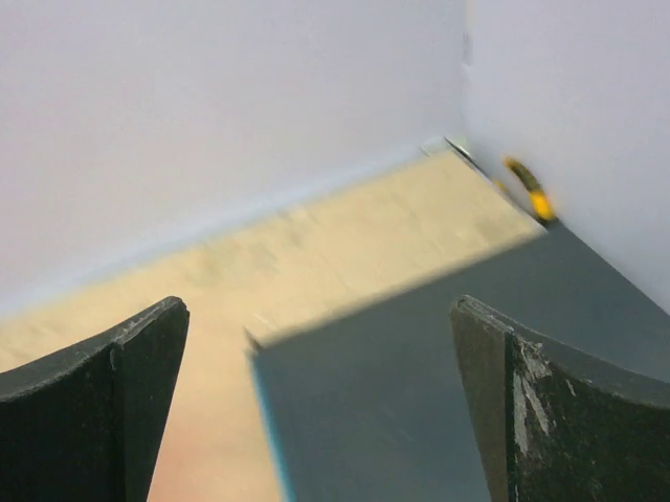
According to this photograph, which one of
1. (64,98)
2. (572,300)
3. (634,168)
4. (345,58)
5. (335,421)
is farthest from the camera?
(345,58)

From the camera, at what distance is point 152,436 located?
110 mm

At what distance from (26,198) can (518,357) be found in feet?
1.744

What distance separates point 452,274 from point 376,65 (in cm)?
27.2

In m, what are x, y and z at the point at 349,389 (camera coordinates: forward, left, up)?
(0.323, -0.010, -0.099)

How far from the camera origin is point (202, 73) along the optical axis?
18.08 inches

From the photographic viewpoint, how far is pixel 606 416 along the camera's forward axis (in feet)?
0.210

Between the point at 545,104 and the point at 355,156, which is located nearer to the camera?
the point at 545,104

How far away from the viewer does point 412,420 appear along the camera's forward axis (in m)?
0.300

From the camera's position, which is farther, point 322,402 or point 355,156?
point 355,156

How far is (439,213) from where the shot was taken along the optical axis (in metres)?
0.496

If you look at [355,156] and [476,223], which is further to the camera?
[355,156]

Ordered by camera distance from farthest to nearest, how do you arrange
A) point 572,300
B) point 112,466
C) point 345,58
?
point 345,58
point 572,300
point 112,466

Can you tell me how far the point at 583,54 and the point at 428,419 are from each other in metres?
0.315

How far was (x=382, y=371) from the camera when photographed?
329 millimetres

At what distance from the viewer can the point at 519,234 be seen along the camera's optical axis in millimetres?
455

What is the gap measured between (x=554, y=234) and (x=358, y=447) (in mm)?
241

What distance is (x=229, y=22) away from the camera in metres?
0.439

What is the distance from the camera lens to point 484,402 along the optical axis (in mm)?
110

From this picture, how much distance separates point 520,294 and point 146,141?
39.8 cm

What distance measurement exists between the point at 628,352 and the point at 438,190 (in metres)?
0.269

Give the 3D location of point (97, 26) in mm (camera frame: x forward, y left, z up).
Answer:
(404, 214, 203)

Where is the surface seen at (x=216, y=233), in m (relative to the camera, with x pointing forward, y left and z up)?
(0.555, 0.146, 0.021)
